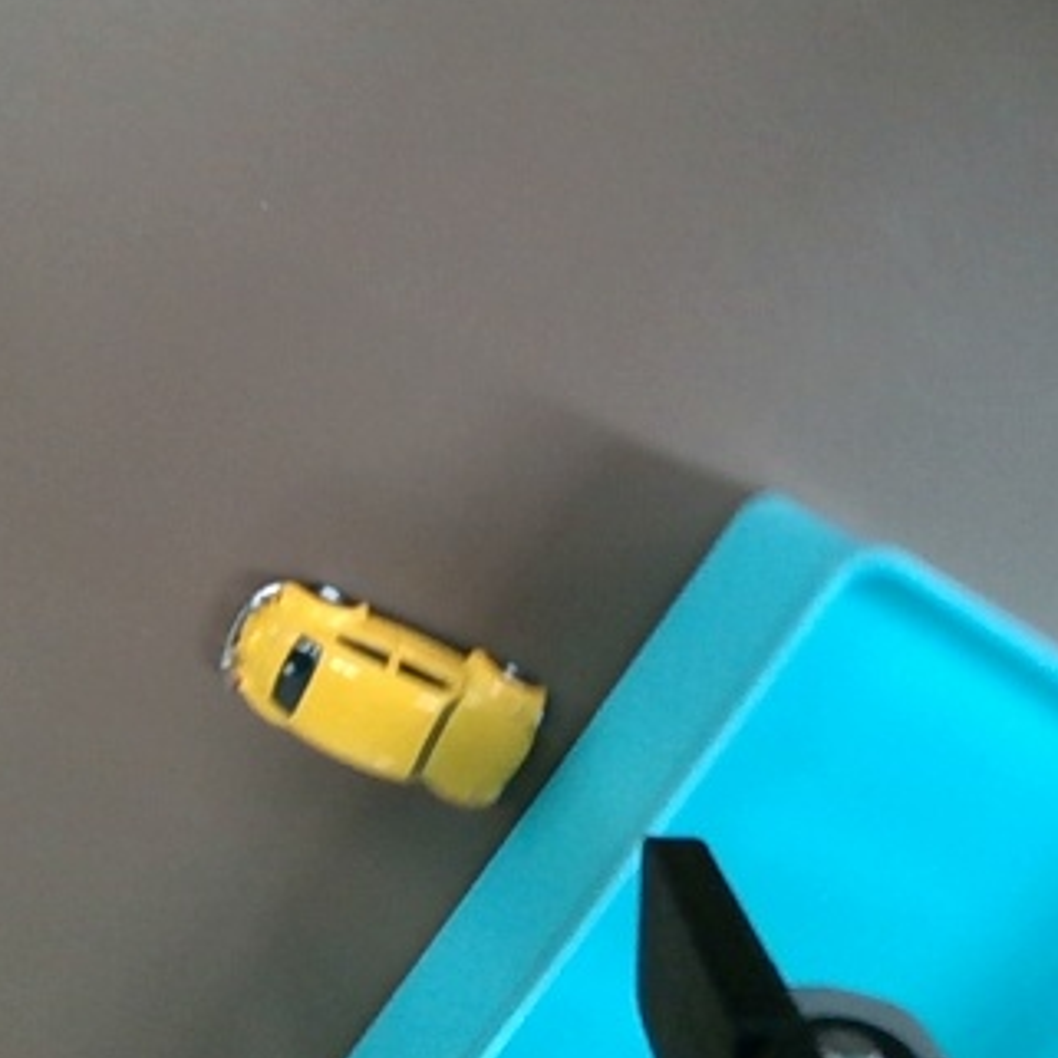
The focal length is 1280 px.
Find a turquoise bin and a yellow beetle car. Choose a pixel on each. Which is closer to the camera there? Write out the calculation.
Turquoise bin: pixel (957, 832), depth ≈ 45.5 cm
Yellow beetle car: pixel (377, 693), depth ≈ 41.0 cm
Comparison: 41.0 < 45.5
Closer: yellow beetle car
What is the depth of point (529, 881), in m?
0.414
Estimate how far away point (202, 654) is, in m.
0.441
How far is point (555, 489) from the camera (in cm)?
43.2
